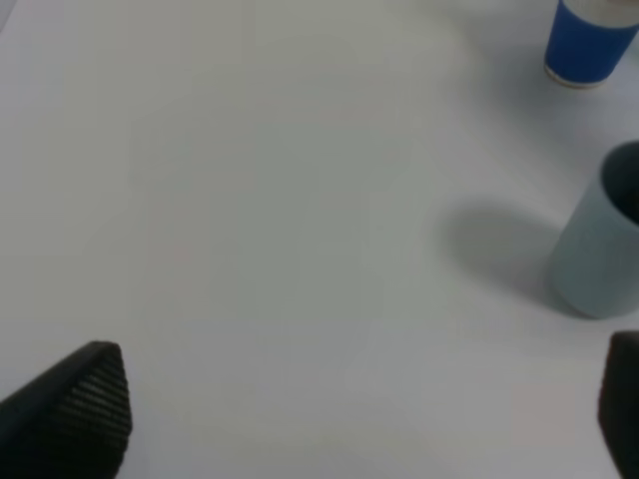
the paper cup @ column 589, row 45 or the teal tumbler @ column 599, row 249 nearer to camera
teal tumbler
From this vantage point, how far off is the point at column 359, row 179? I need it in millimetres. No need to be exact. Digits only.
455
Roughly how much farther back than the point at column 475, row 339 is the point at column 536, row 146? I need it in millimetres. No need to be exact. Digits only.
101
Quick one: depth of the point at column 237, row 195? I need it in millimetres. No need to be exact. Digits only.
445
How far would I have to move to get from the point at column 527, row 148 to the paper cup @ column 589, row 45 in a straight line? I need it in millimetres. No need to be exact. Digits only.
88
